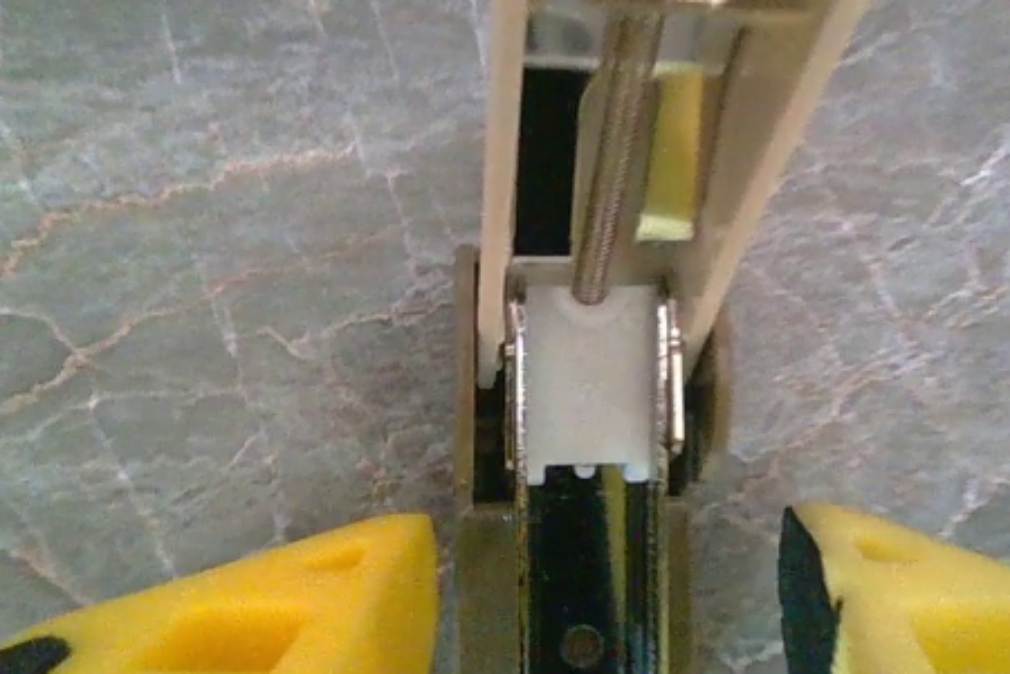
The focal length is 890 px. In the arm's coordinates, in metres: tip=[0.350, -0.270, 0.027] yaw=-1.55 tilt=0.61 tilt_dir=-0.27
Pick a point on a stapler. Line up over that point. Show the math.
Stapler: pixel (593, 362)
Going straight down, the gripper lands at: (604, 556)
Error right in the picture: about -0.003 m
Error up in the picture: about 0.020 m
Picture right, in the arm's axes = (cos(yaw), sin(yaw)) = (cos(-1.55), sin(-1.55)) = (0.021, -1.000)
Picture up, in the arm's axes = (-sin(yaw), cos(yaw)) = (1.000, 0.021)
Move = error right * picture right + error up * picture up = -0.003 * (0.021, -1.000) + 0.020 * (1.000, 0.021) = (0.020, 0.003) m
Target = tip + move = (0.350, -0.270) + (0.020, 0.003) = (0.370, -0.267) m
Distance to move = sqrt(0.020^2 + 0.003^2) = 0.02022 m
Lined up before the move (within 0.02 m)? 0.02022 >= 0.02, so no
